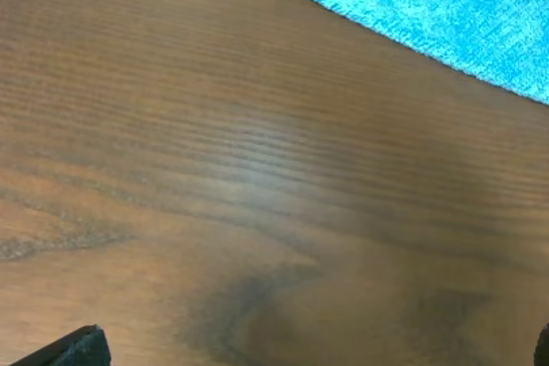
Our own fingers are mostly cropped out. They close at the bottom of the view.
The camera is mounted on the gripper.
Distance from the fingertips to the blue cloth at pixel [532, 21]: 26 centimetres.
